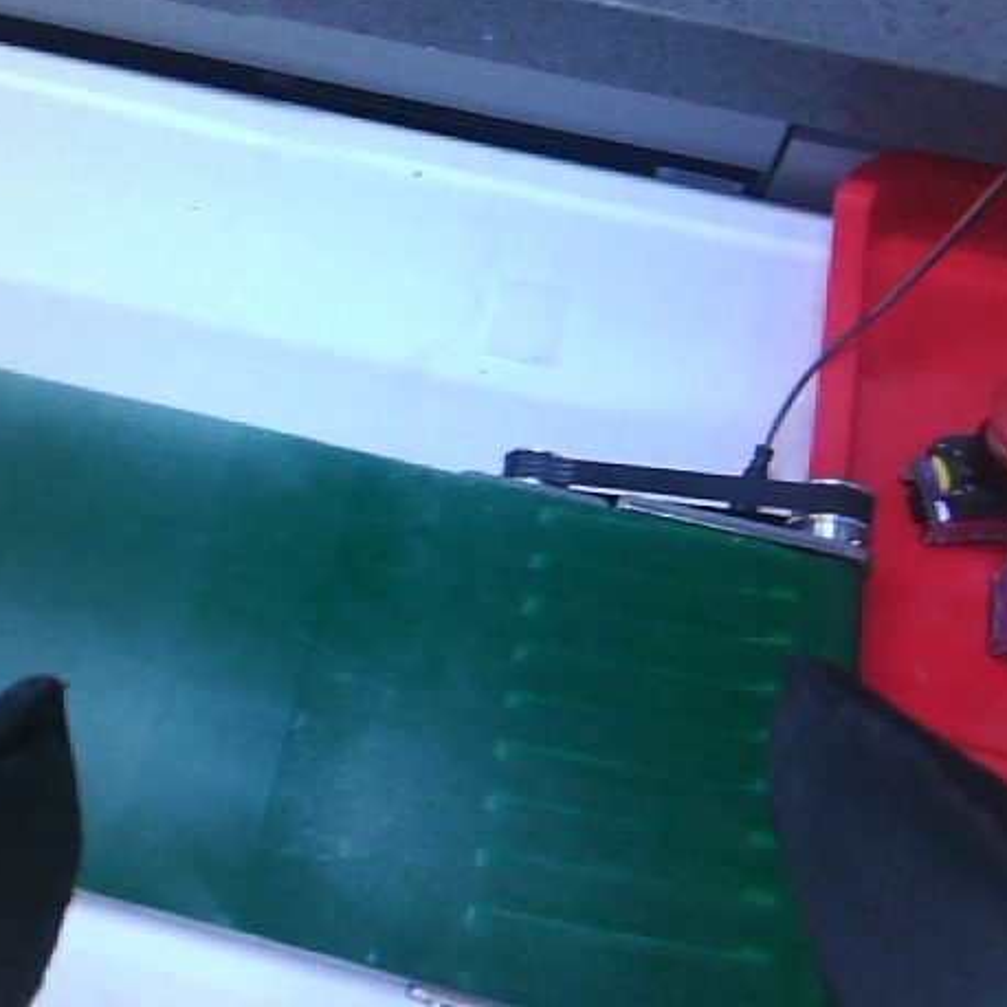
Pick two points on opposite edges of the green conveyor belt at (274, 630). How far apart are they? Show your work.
Actual span: about 14.1 cm
Opposite edges: (212, 919), (315, 445)
Span in pixels = sqrt((315 - 212)^2 + (919 - 445)^2) = 485 px
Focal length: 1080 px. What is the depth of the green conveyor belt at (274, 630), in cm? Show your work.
Depth = focal length * actual span / span in pixels = 1080 * 14.1 / 485 = 31.4 cm
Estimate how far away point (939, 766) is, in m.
0.088
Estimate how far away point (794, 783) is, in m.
0.110
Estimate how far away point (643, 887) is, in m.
0.294
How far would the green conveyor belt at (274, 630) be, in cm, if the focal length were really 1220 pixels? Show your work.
Depth = focal length * actual span / span in pixels = 1220 * 14.1 / 485 = 35.5 cm
